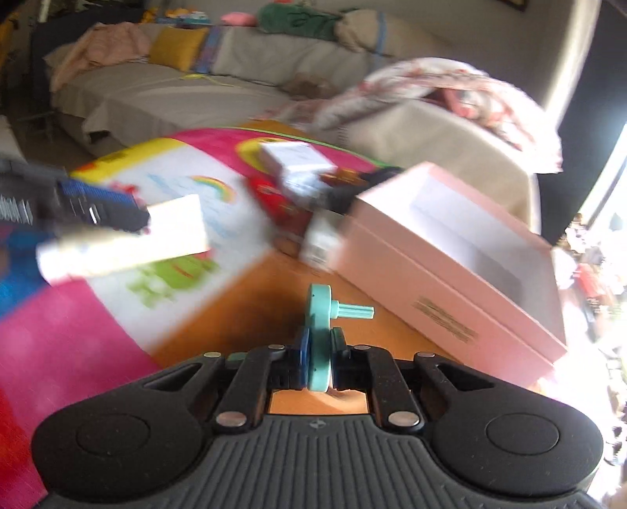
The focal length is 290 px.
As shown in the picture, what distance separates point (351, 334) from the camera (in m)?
0.196

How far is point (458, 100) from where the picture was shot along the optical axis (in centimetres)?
38.4

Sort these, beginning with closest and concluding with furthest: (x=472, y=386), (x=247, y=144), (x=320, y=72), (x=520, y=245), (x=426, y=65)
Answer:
1. (x=472, y=386)
2. (x=520, y=245)
3. (x=247, y=144)
4. (x=426, y=65)
5. (x=320, y=72)

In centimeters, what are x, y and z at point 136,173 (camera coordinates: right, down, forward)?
(-19.3, -9.7, 25.7)

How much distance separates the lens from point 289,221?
0.239 m

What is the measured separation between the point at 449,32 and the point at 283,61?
0.700 meters

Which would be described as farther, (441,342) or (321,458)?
(441,342)

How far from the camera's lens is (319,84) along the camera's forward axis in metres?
0.834

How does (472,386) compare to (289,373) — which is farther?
(289,373)

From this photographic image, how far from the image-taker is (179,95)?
2.425 feet

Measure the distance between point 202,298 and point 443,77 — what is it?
0.475m

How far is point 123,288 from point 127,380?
2.67 inches

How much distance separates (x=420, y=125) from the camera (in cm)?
40.2

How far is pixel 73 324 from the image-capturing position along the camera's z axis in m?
0.134

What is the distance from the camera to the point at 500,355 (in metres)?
0.178

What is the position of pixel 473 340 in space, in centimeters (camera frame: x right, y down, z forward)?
(11.4, 5.6, 18.6)

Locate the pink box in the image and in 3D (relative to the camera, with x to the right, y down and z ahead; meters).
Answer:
(463, 251), at (0.176, -0.016, 0.323)

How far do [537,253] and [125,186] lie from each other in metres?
0.473
